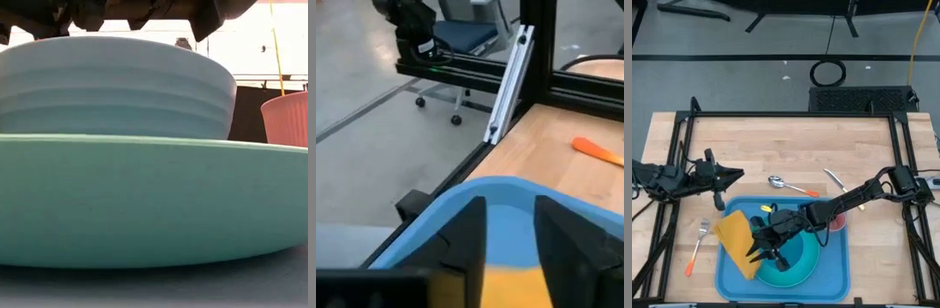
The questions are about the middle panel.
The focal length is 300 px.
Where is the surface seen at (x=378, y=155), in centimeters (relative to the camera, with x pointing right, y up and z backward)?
(-53.7, -0.9, -178.5)

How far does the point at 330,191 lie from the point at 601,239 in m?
1.71

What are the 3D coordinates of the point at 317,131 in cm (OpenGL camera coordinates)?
(-104.9, 15.7, -210.3)

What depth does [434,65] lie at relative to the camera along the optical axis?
1.760 feet

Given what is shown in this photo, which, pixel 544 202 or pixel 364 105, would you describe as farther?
pixel 364 105

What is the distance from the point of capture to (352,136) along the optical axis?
6.533ft

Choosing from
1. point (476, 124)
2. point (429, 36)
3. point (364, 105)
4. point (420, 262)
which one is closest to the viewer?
point (420, 262)

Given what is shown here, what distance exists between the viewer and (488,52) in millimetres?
1857

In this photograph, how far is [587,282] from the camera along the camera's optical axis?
0.209 ft

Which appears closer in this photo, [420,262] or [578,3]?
[420,262]

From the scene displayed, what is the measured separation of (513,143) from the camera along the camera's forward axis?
14.66 inches

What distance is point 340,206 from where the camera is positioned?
58.78 inches

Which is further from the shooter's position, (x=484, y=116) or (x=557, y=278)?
(x=484, y=116)

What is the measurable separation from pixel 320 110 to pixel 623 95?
2399 mm

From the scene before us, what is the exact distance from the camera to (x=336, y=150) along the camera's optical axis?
1.89 meters

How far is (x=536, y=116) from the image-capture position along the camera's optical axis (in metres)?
0.41

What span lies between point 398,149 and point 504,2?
108.5 cm

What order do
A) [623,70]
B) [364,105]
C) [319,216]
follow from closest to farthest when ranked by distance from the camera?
[623,70] → [319,216] → [364,105]

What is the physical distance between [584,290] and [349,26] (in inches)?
183.55

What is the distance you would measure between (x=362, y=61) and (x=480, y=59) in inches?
114.14

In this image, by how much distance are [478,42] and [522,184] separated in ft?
5.35

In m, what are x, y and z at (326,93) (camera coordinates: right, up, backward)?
(-1.206, 0.507, -2.574)

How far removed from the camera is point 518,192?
283 millimetres
